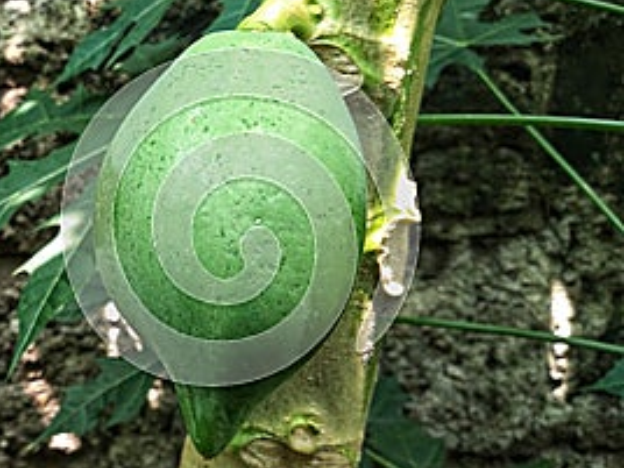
Work out how far the fruit stem attachment is from the camera's viewpoint. No need to be exact.
Answer:
74 cm
